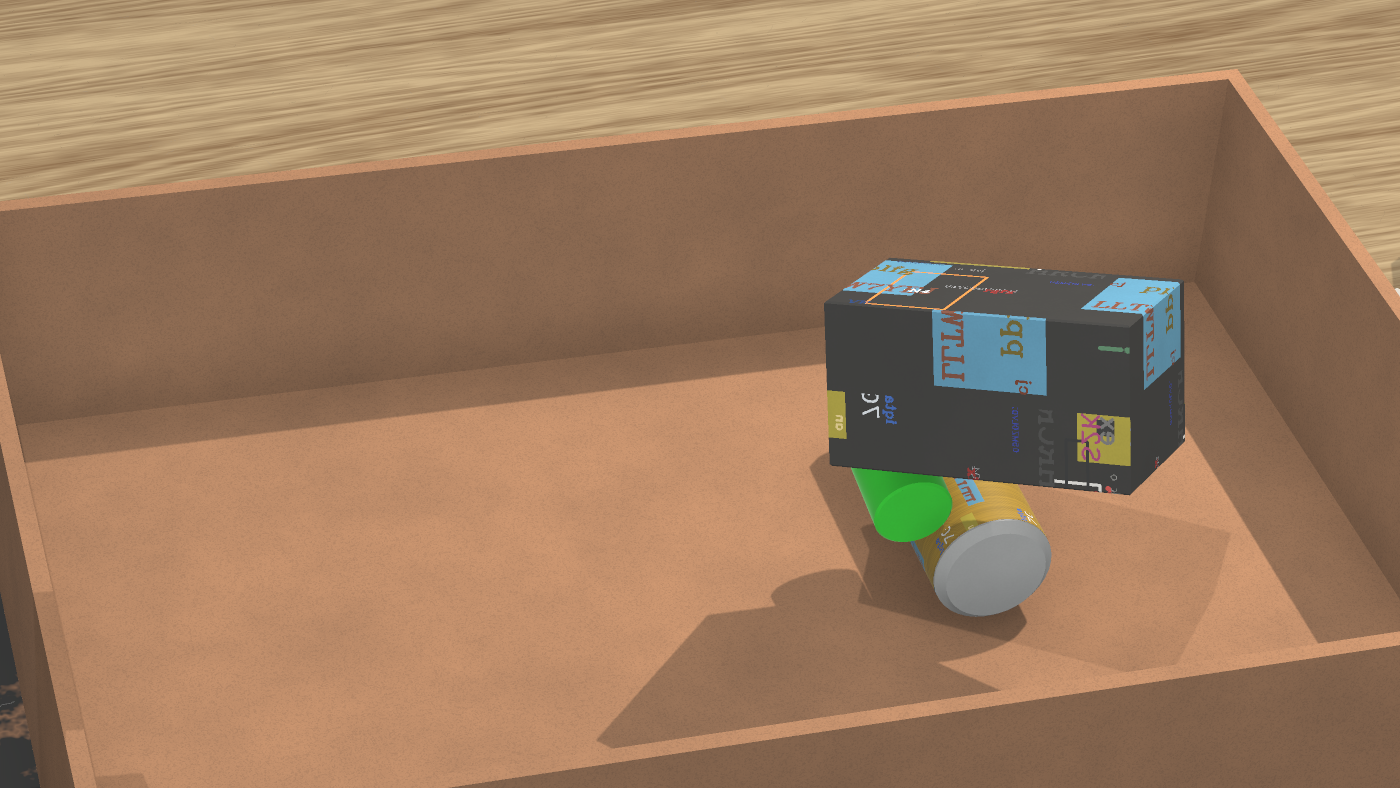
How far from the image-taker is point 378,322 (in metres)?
1.718

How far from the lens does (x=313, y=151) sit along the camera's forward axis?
11.326ft

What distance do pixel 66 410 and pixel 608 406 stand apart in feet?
0.806

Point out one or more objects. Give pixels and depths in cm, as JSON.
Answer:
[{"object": "box", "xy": [1006, 374], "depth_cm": 151.1}]

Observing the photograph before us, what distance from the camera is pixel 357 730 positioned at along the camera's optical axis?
1550mm

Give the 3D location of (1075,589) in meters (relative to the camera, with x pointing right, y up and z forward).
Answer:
(0.164, -0.085, 1.648)

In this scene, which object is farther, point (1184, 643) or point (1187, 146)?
point (1187, 146)

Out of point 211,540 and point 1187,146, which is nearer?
point 211,540

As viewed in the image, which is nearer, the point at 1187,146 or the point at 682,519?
the point at 682,519

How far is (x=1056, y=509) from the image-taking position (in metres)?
1.692

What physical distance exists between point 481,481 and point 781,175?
199 millimetres

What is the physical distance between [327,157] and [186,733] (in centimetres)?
194.1

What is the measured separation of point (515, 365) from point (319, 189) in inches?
5.65

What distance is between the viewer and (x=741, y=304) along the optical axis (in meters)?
1.770

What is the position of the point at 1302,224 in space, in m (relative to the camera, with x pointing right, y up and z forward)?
(0.273, 0.077, 1.707)

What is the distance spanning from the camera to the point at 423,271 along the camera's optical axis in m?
1.708

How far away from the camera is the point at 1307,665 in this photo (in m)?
1.442

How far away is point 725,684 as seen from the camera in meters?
1.585
